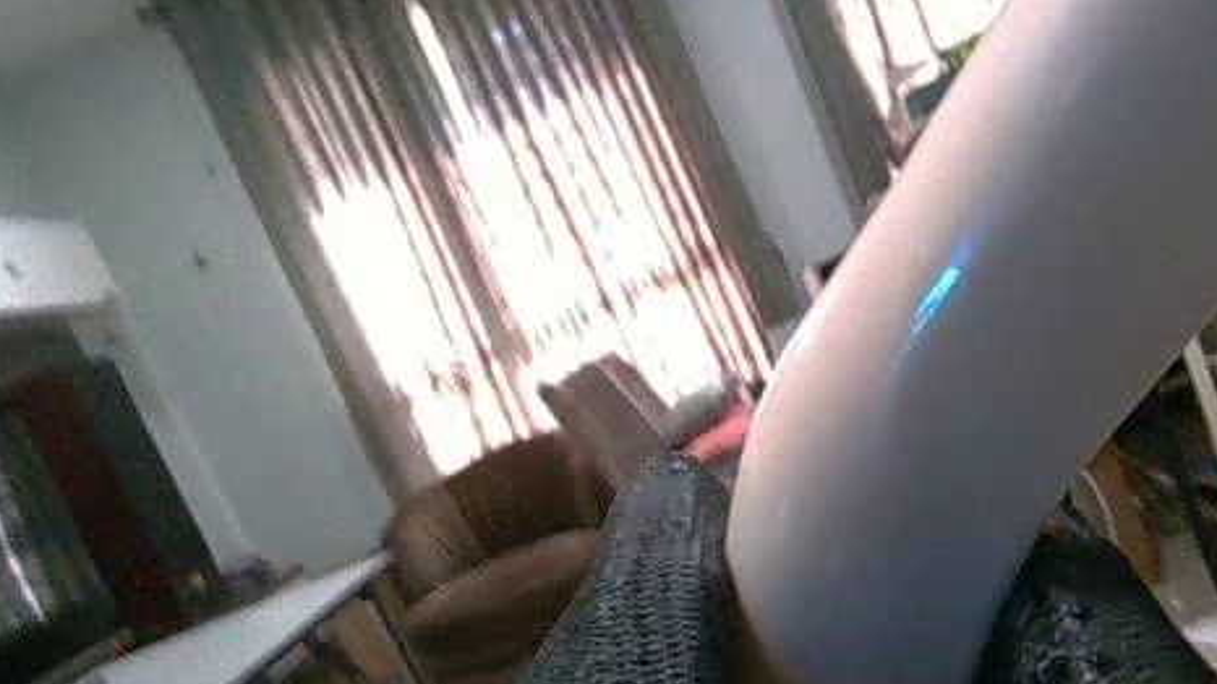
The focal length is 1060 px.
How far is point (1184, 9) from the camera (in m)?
0.068
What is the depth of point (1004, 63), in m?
0.074
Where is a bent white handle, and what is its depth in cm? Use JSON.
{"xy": [1215, 27], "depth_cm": 6.8}
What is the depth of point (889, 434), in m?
0.072
